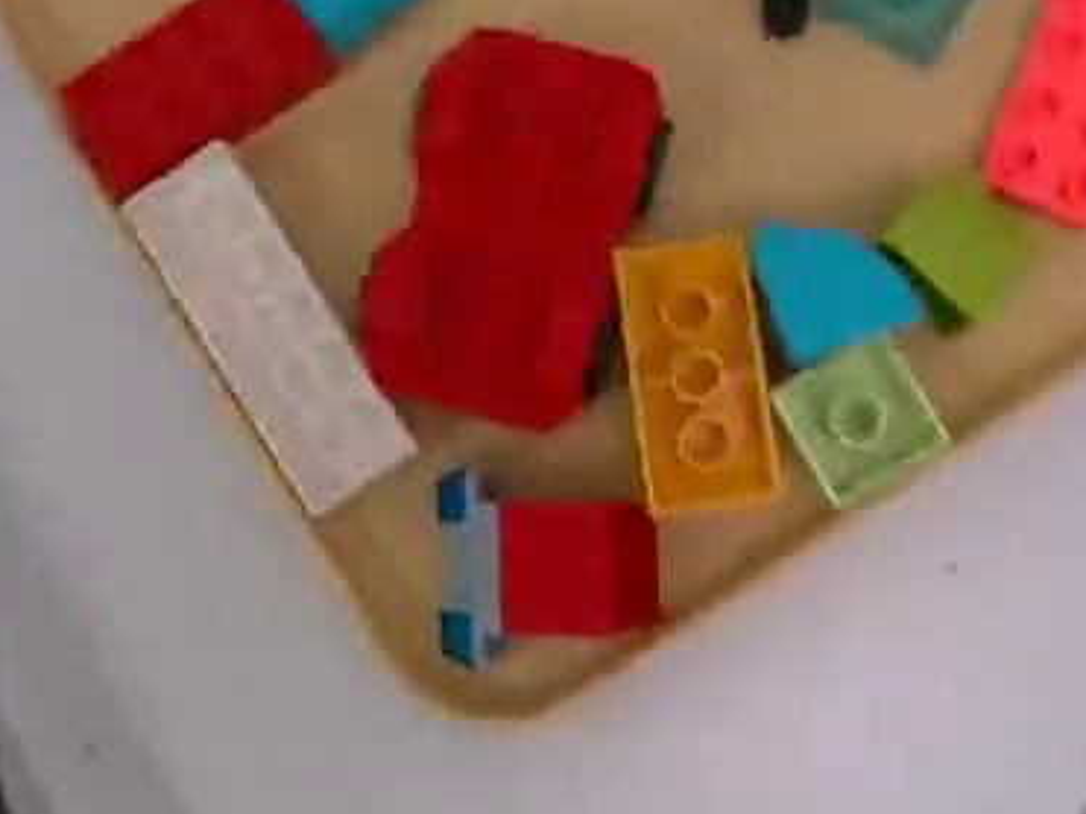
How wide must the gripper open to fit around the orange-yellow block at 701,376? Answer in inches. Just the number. 1.3
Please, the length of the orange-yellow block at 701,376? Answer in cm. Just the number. 6.5
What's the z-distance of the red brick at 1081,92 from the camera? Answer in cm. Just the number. 28.9
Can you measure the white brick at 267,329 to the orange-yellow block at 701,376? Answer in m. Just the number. 0.111
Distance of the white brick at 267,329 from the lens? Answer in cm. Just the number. 29.3
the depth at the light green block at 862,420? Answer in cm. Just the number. 27.5
